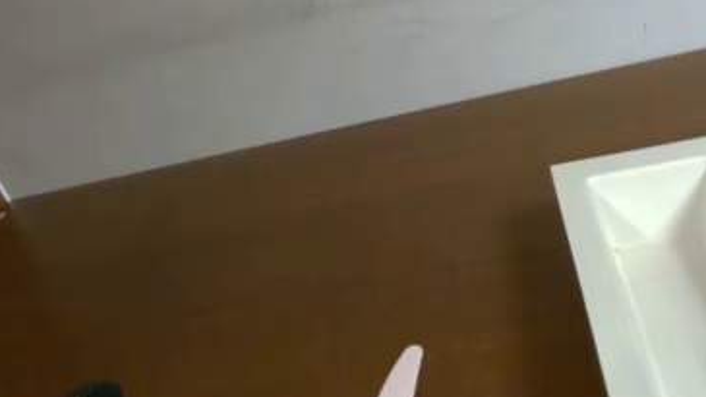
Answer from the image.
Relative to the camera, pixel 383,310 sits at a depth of 37.9 centimetres.
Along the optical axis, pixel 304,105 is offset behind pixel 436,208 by 16.8 centimetres.
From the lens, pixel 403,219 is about 45.5 centimetres away.
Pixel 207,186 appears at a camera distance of 60.8 centimetres.
